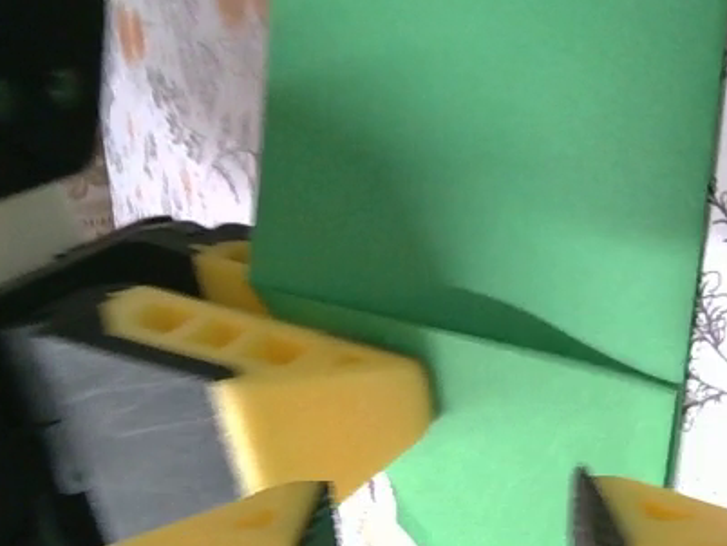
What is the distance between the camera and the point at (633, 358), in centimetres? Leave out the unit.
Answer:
11.6
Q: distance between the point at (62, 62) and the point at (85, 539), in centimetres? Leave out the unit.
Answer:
9.9
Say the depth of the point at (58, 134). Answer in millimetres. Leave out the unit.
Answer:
154
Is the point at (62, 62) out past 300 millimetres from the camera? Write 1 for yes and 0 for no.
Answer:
0
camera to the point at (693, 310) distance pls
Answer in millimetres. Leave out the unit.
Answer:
106
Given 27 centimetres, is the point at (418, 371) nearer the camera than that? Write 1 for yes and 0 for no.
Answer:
1
